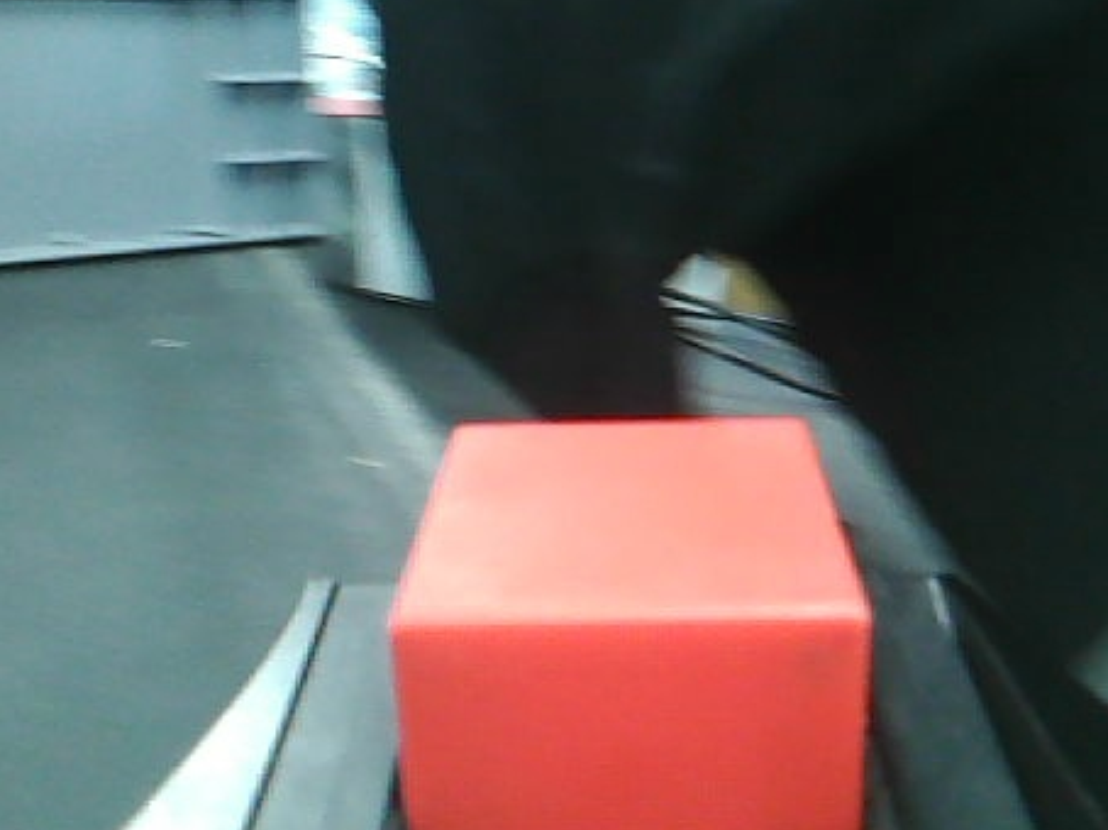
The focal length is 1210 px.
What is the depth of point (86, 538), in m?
0.617
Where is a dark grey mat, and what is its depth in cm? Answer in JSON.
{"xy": [59, 494], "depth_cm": 66.3}
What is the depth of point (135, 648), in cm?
52.7
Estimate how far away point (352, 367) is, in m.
0.871
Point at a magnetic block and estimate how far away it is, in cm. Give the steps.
Location: (633, 677)
Endpoints: (396, 687), (870, 687)
Size in pixels = 870 − 396 = 474 px
Real size ≈ 3.3 cm
Depth = focal length × real size ÷ size in pixels = 1210 × 3.3 ÷ 474 = 8.4 cm
